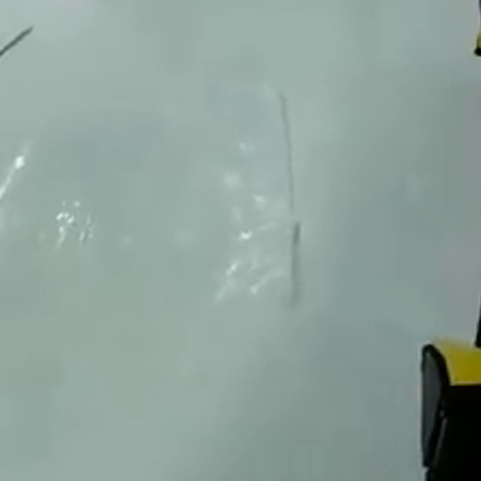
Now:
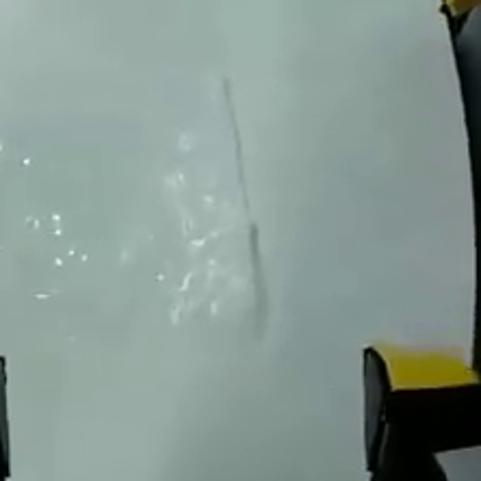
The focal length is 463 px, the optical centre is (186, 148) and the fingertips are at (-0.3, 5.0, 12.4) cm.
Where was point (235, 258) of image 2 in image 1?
[279, 251]
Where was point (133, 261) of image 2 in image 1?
[184, 249]
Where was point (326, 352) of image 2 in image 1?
[351, 339]
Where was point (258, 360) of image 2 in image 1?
[297, 347]
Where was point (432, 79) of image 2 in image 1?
[466, 113]
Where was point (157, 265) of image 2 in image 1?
[206, 254]
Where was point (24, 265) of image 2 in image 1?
[83, 245]
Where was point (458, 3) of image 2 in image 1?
out of view
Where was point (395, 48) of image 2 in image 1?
[436, 83]
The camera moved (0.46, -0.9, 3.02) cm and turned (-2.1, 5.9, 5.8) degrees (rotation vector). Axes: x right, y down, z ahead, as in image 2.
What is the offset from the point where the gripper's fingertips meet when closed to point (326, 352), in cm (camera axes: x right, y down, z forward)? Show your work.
In image 1: (351, 339)
Lens distortion: large, but it mostly cancels out here
Without the rotation = (351, 339) rotated by (2.1, -5.9, -5.8) degrees = (314, 299)
Disparity in y = 299 - 352 = -53 px
Pixels from centre = 299 - 148 = 151 px
Depth = (focal length × move down - pixels from centre × move ahead) / disparity = (463 × (-0.9) - 151 × 3.02) / (-53) = (-416.7 - 456.02) / (-53) = -872.72 / (-53) = 16.5 cm
Right of the camera ≈ 5.5 cm
Down from the camera ≈ 8.1 cm
From the fingertips = (right, down, depth) - fingertips = (5.5, 8.1, 16.5) - (-0.3, 5.0, 12.4) = (5.8, 3.1, 4.1) cm
Is that point where the fingertips would close? no
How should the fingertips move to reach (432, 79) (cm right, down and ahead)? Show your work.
In image 1: (466, 113)
Lens distortion: too large to triangulate
Estimated depth ≈ 25.3 cm
Right of the camera ≈ 15.1 cm
Down from the camera ≈ -4.2 cm
From the fingertips = (right, down, depth) - fingertips = (15.1, -4.2, 25.3) - (-0.3, 5.0, 12.4) = (15.4, -9.2, 12.9) cm
Is that point where the fingertips would close? no
